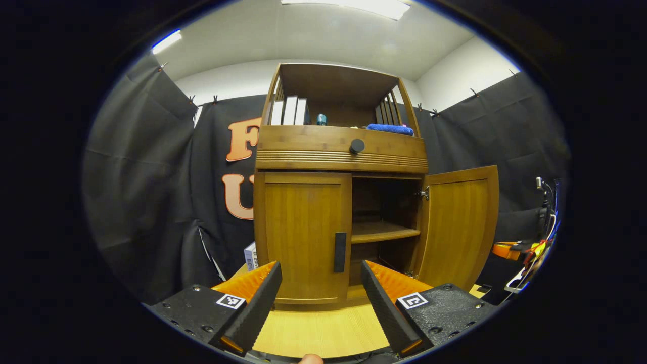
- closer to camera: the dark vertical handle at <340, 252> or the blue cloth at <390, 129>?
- The dark vertical handle.
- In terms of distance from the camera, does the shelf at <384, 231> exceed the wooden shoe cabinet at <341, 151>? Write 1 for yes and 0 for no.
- 1
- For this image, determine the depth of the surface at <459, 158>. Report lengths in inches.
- Roughly 35.4 in.
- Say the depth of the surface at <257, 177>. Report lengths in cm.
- Roughly 42.5 cm.
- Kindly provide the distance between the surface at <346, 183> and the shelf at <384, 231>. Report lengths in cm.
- Roughly 27.3 cm.
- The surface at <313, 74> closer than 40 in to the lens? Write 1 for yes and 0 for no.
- 1
